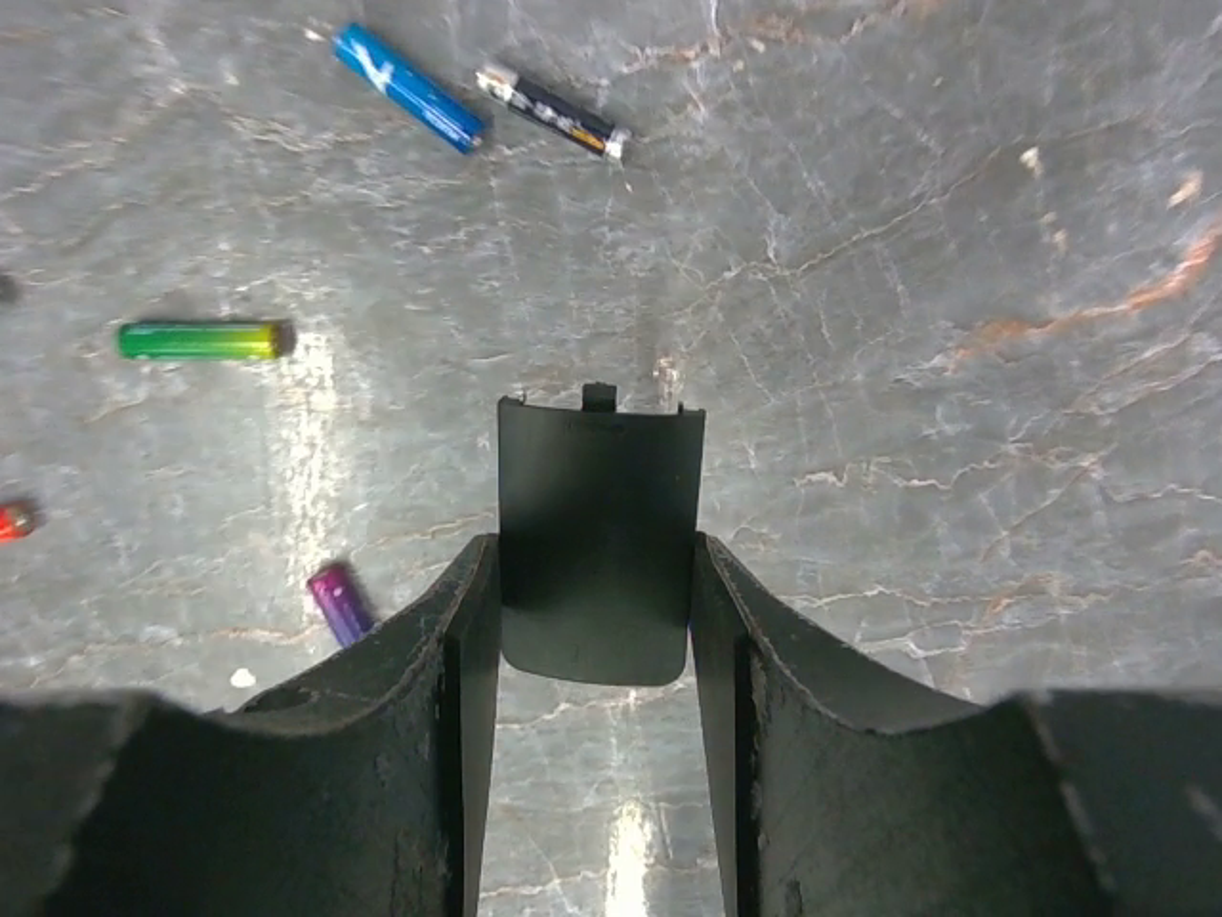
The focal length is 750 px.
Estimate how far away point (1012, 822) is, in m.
0.037
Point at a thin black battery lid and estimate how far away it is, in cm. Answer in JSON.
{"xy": [596, 478], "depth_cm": 13.5}
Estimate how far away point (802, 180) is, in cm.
21.1
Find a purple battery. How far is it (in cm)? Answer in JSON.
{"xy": [340, 604], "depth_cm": 22.7}
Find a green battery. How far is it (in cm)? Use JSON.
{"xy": [201, 342], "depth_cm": 20.7}
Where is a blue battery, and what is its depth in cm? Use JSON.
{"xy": [407, 86], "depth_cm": 19.3}
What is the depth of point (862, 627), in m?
0.245
